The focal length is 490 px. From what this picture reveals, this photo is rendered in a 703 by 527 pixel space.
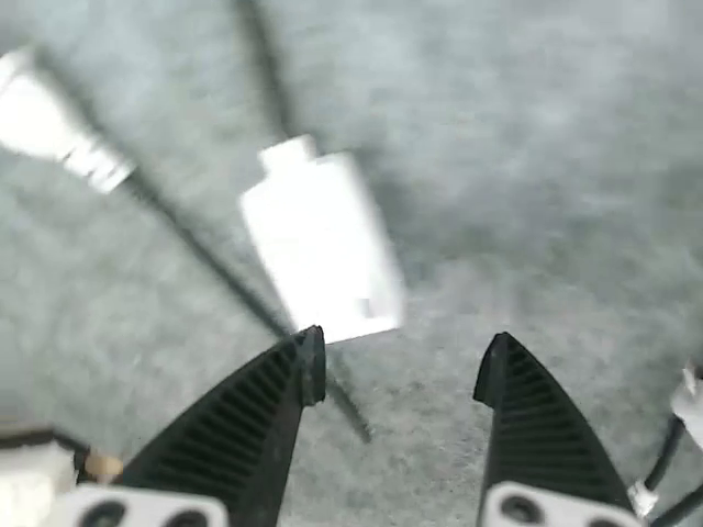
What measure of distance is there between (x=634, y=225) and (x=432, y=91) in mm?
71

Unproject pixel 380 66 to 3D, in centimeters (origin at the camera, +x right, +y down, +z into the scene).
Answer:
(0.5, -5.1, 12.8)

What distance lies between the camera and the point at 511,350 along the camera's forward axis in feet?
0.39

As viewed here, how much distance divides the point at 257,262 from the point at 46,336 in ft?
0.29

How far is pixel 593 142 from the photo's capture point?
5.25 inches

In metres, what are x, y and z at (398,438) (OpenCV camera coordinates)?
(0.014, 0.068, 0.194)

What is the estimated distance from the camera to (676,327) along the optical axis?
0.16 m

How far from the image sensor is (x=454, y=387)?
0.18 meters

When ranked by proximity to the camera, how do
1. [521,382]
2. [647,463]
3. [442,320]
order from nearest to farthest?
[521,382] < [442,320] < [647,463]

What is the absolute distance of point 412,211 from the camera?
14.7cm

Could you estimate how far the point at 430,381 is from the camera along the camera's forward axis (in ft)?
0.58

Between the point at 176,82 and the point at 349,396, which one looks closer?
the point at 176,82

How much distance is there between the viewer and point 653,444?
0.605 ft

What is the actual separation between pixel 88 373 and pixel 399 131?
0.15 m

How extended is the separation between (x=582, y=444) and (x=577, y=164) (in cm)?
7.9

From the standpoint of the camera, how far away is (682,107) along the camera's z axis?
0.419 ft

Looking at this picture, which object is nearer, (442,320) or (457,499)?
(442,320)

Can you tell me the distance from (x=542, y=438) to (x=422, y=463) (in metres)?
0.12

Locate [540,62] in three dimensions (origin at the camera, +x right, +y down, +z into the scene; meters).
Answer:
(0.045, -0.051, 0.125)

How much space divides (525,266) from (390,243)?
42 millimetres

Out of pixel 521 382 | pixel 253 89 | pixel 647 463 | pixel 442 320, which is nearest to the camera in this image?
pixel 521 382

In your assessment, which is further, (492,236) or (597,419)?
(597,419)

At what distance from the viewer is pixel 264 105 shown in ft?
0.44
